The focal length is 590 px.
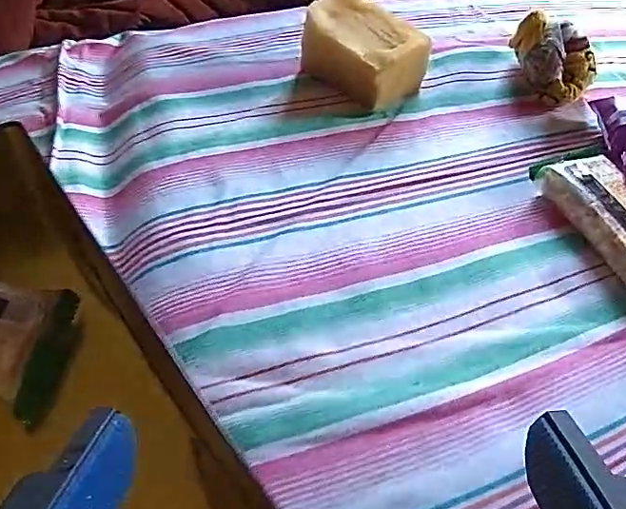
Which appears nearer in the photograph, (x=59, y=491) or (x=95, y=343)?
(x=59, y=491)

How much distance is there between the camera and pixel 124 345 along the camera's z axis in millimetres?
239

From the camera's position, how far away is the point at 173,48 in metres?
0.407

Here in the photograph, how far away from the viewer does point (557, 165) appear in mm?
303

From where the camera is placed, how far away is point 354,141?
1.109ft

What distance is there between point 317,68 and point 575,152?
17.5 centimetres

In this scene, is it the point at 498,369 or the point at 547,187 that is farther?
the point at 547,187

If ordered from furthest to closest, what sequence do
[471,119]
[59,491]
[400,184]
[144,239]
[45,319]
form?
[471,119], [400,184], [144,239], [45,319], [59,491]

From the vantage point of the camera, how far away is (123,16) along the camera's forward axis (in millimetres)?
479

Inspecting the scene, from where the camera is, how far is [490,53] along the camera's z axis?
41.6 cm

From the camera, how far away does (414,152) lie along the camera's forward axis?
1.090 ft

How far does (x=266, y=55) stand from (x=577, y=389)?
0.303 m

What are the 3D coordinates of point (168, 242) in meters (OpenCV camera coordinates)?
(-0.070, -0.006, 0.279)

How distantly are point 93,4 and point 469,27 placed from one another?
13.75 inches

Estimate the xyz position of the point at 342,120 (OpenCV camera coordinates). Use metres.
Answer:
(0.018, -0.082, 0.353)

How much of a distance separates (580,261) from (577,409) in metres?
0.089

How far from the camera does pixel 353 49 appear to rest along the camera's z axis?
1.109 feet
